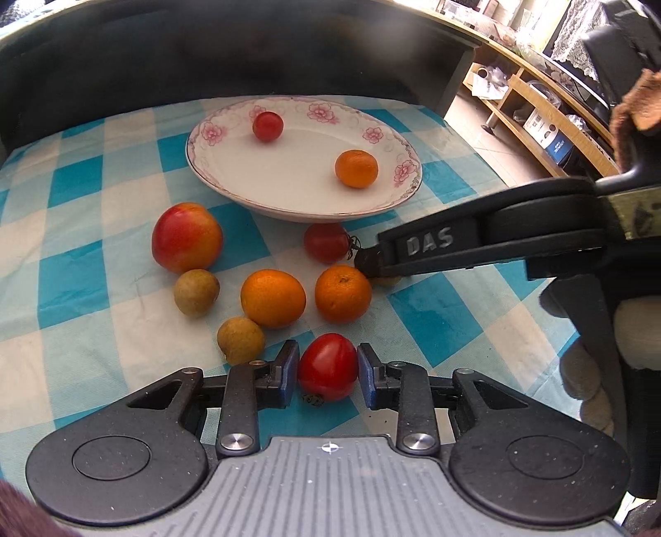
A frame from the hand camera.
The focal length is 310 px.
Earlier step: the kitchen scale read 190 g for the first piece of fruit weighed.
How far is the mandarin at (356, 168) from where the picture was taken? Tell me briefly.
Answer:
Roughly 219 mm.
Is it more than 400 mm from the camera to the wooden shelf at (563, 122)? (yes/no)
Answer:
Yes.
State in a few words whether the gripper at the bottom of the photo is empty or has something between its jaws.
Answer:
Something between its jaws
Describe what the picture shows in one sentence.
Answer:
A black gripper has a red tomato between its jaws over a table with a blue and white checked cloth, where assorted fruit lies near an oval floral plate holding two small round fruits, and another black robotic arm reaches in from the right.
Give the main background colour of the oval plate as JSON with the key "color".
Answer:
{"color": "white"}
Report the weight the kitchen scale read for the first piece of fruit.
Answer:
The kitchen scale read 190 g for the first piece of fruit.
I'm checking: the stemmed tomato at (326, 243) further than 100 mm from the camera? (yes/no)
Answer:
Yes.
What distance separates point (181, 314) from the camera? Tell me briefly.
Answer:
About 162 mm from the camera.
